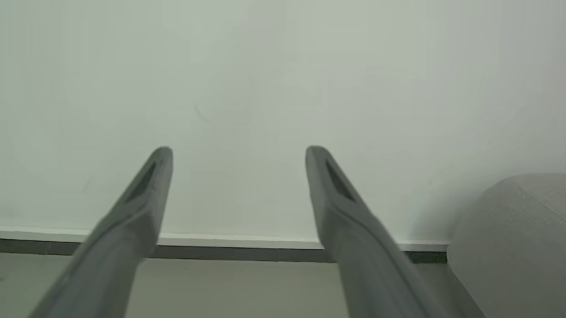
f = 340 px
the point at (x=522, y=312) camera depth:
22.0 in
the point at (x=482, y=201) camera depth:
26.6 in
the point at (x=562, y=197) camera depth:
23.0 in
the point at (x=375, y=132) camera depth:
26.5 in
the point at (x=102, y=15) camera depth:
18.9 in
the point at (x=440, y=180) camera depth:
29.8 in
